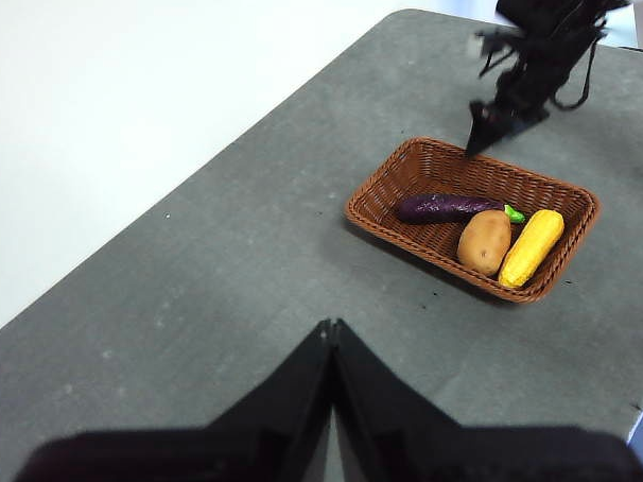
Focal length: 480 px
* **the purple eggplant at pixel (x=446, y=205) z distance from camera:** 65.7 centimeters.
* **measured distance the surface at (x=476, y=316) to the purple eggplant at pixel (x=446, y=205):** 15.6 centimeters.
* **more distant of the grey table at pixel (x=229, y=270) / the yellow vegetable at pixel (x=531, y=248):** The grey table.
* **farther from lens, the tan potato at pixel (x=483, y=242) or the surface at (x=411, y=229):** The surface at (x=411, y=229).
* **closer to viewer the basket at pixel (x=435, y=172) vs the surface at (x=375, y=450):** The surface at (x=375, y=450).
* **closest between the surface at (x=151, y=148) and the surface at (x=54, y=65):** The surface at (x=54, y=65).
